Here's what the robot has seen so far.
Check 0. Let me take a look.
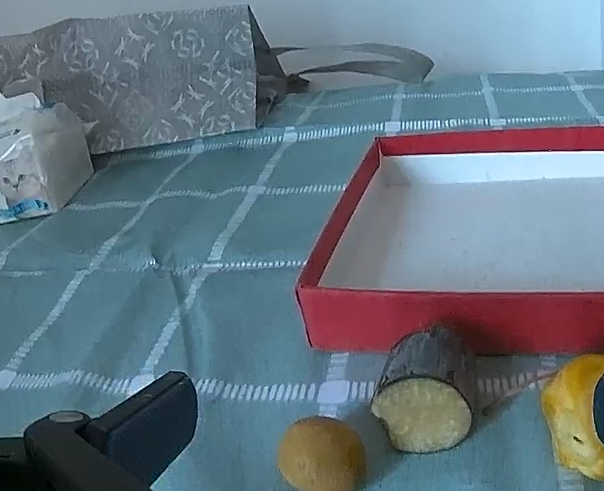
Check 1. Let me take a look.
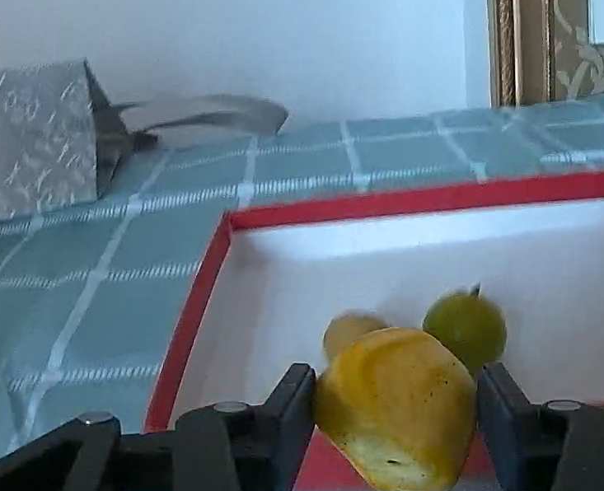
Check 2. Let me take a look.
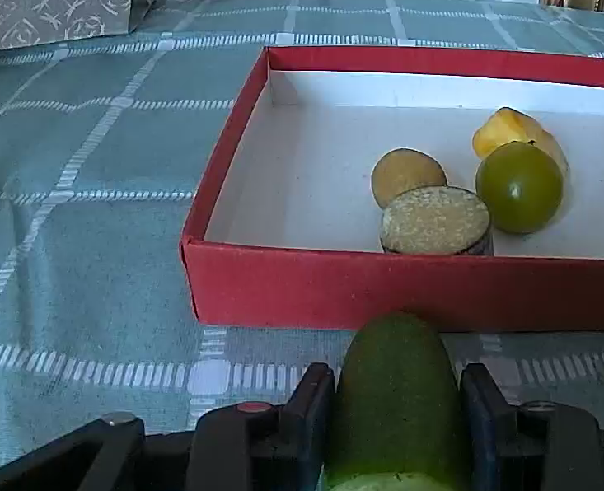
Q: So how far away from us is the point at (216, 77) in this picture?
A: 15.5 inches
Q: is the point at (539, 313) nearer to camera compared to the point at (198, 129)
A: yes
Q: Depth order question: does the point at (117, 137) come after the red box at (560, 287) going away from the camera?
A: yes
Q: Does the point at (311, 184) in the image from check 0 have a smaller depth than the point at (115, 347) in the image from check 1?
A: no
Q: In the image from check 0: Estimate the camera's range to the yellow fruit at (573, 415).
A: 7.2 inches
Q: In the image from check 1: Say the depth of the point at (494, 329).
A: 9.5 inches
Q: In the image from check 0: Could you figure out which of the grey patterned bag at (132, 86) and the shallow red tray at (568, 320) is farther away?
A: the grey patterned bag
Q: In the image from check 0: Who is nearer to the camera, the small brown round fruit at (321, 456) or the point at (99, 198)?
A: the small brown round fruit at (321, 456)
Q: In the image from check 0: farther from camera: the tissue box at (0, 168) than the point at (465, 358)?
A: yes
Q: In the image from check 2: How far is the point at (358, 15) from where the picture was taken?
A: 20.2 inches
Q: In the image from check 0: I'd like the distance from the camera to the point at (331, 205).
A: 16.4 inches
